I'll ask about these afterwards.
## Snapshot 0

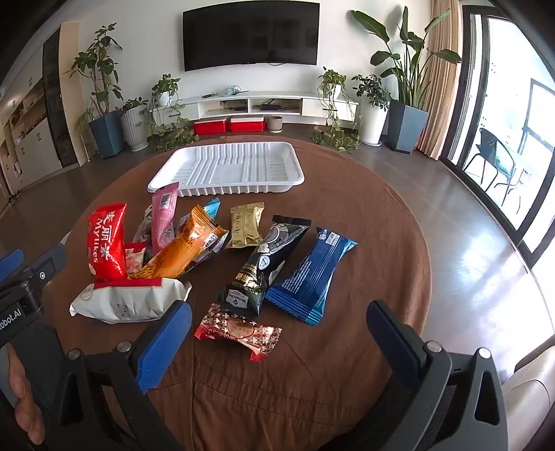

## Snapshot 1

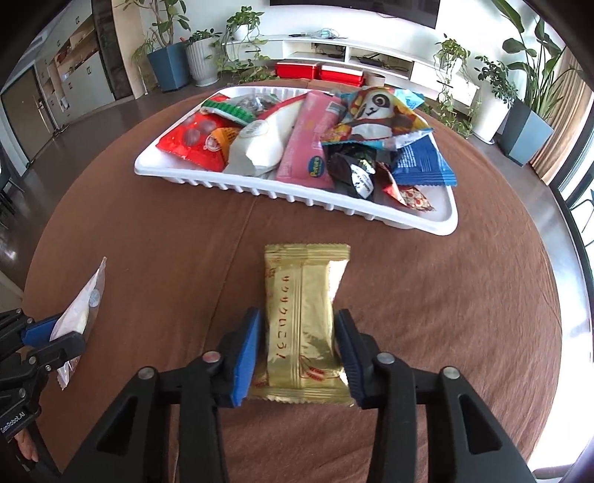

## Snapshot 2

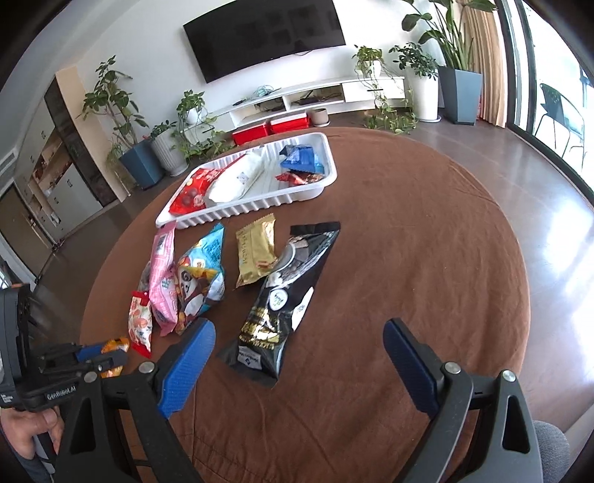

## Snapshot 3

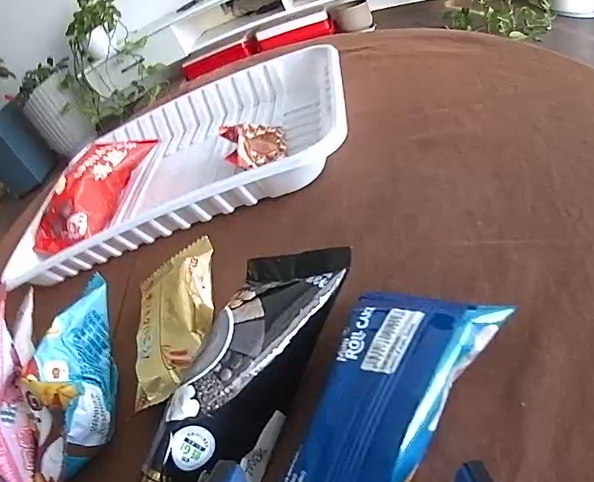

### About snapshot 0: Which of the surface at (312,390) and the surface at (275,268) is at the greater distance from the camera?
the surface at (275,268)

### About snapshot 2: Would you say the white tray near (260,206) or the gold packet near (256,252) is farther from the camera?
the white tray

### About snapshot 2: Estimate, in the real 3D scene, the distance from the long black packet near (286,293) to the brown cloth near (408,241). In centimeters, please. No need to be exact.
12 centimetres

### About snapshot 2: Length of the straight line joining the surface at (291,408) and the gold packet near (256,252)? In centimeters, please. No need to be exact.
14 centimetres

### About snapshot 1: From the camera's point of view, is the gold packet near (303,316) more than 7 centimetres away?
yep

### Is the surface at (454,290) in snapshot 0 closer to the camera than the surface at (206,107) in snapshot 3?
nope

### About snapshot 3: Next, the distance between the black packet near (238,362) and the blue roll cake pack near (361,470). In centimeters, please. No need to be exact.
6 centimetres

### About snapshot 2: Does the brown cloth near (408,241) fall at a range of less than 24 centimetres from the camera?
yep

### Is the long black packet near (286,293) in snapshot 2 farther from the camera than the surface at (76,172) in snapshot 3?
nope

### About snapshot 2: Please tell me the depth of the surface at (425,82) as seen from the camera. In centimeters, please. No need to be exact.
118 centimetres

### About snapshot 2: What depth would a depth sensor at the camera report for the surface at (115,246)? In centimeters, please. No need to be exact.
36 centimetres

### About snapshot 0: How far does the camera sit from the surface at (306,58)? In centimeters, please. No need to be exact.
144 centimetres

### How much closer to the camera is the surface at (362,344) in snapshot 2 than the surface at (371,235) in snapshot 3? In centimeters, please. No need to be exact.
5 centimetres

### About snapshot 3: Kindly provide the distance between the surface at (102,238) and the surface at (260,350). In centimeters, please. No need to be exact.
16 centimetres

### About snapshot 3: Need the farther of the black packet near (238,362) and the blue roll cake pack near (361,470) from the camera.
the black packet

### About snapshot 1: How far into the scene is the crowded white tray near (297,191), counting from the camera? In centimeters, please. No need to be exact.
15 centimetres

